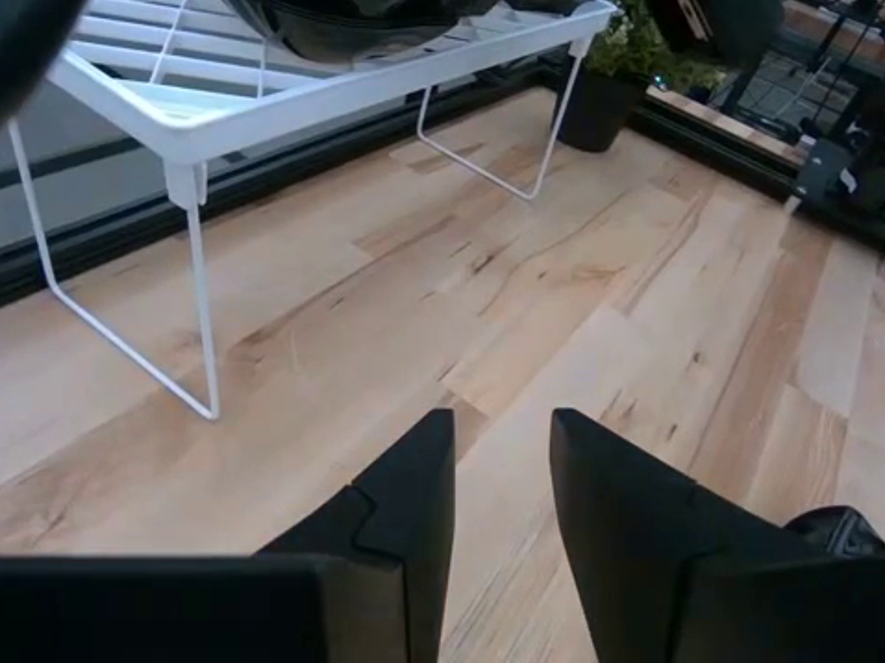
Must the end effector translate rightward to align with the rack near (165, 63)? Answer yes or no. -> no
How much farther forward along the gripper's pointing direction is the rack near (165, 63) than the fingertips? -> About 0.141 meters, forward only.
